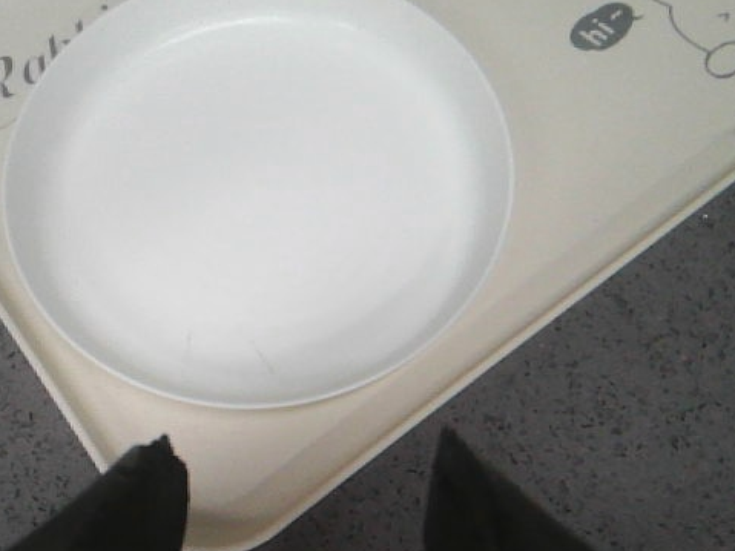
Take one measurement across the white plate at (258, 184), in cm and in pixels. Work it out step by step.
Physical size ≈ 18.2 cm
Edges: (5, 200), (510, 200)
Apparent size = 510 − 5 = 505 px
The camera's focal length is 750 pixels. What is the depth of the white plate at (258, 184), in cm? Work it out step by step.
Distance = focal length × physical size / apparent size = 750 × 18.2 / 505 = 27.0 cm
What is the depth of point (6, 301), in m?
0.272
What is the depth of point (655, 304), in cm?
27.0
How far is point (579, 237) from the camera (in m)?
0.280
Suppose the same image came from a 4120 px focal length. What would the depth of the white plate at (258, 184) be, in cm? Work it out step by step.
Distance = focal length × physical size / apparent size = 4120 × 18.2 / 505 = 148.5 cm
